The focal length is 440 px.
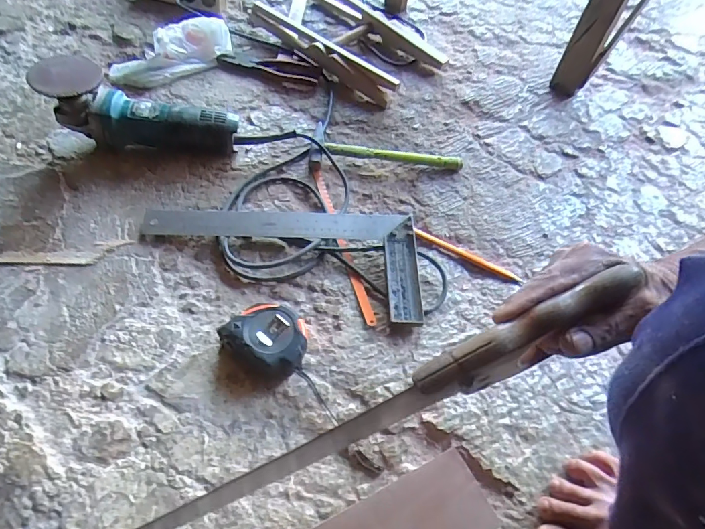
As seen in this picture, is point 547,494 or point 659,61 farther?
point 659,61

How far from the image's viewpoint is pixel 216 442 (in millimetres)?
426

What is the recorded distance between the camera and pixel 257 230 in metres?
0.566

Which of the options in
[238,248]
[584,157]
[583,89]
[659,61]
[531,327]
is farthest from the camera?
[659,61]

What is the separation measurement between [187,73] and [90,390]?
58.7 centimetres

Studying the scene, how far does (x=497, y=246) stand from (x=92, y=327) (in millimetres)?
528

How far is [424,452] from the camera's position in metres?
0.457

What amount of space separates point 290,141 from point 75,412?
0.481m

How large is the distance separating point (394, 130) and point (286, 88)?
218 millimetres

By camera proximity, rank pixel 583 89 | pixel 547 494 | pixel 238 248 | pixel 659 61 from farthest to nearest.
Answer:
pixel 659 61, pixel 583 89, pixel 238 248, pixel 547 494

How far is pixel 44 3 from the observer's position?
85.0 cm

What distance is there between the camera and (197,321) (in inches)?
19.70

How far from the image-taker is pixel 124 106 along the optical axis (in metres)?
0.595

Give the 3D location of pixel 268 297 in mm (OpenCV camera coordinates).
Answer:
(-103, 40, 531)

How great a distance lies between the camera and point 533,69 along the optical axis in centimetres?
91.3

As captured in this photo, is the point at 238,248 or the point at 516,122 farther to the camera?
the point at 516,122

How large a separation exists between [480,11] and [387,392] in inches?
37.18

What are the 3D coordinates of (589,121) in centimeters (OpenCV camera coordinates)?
(41.6, -25.3, 82.1)

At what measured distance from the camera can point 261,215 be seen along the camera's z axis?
0.577 metres

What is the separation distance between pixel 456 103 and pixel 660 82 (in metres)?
0.436

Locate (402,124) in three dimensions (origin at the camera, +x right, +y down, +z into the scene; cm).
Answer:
(8.5, -24.3, 78.0)

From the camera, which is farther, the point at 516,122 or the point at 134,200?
the point at 516,122

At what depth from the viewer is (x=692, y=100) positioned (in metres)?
0.894
